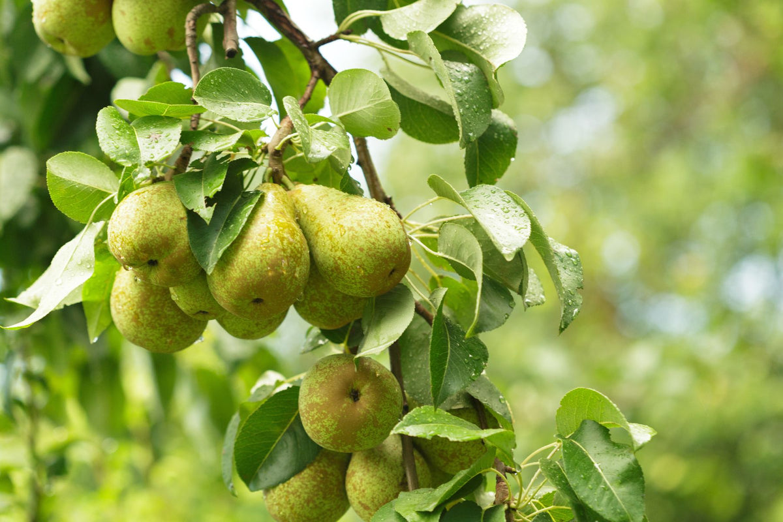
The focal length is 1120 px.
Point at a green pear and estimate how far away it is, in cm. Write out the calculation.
Location: (263, 261)
Opposite edges: (243, 318), (286, 192)
Size in the image = √((286 − 243)² + (318 − 192)²) = 133 px
Physical size ≈ 8.1 cm
Distance = focal length × physical size / size in the image = 1120 × 8.1 / 133 = 68.2 cm
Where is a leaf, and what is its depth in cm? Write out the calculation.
Location: (556, 267)
Opposite edges: (509, 192), (579, 312)
Size in the image = √((579 − 509)² + (312 − 192)²) = 139 px
Physical size ≈ 8.8 cm
Distance = focal length × physical size / size in the image = 1120 × 8.8 / 139 = 70.9 cm
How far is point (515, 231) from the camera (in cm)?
67.8
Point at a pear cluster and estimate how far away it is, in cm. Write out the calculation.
Location: (254, 268)
Opposite edges: (115, 278), (408, 250)
Size in the image = √((408 − 115)² + (278 − 250)²) = 294 px
Physical size ≈ 18.6 cm
Distance = focal length × physical size / size in the image = 1120 × 18.6 / 294 = 70.9 cm
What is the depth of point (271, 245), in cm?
68.1
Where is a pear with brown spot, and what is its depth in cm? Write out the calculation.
Location: (353, 239)
Opposite edges: (297, 186), (399, 282)
Size in the image = √((399 − 297)² + (282 − 186)²) = 140 px
Physical size ≈ 8.8 cm
Distance = focal length × physical size / size in the image = 1120 × 8.8 / 140 = 70.4 cm
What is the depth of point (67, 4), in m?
0.90
